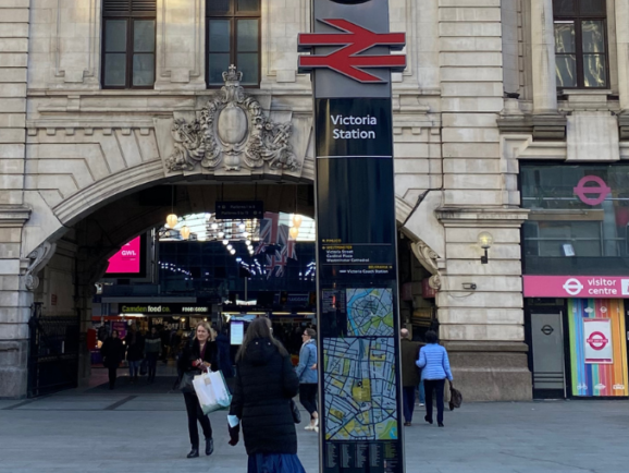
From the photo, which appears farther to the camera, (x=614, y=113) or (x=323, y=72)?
(x=614, y=113)

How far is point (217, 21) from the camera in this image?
75.5ft

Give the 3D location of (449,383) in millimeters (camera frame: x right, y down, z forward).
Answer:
(2560, 2764, 16741)

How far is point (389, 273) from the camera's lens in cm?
593

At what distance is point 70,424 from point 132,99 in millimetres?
8791

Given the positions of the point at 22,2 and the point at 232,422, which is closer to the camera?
the point at 232,422

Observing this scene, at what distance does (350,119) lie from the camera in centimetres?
622

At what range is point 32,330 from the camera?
22.5 m

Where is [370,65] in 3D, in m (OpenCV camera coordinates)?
(0.39, -1.19, 6.23)

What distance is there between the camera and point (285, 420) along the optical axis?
773 cm

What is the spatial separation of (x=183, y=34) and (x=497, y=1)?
7.91 m

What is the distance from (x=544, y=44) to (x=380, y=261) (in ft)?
58.4

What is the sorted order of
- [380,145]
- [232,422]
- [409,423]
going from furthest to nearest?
[409,423] → [232,422] → [380,145]

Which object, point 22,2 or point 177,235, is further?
point 177,235

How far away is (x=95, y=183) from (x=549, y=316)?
11.6 meters

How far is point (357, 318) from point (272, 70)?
56.3ft

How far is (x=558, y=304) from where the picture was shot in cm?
2185

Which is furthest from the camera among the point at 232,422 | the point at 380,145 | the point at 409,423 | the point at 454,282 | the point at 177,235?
the point at 177,235

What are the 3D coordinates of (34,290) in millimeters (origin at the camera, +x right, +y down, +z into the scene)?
(-6886, 1331, 22488)

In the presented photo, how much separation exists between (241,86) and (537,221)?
317 inches

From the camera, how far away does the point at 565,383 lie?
21.7 m

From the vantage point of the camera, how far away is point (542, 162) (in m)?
22.2

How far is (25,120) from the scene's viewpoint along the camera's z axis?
22.4 metres
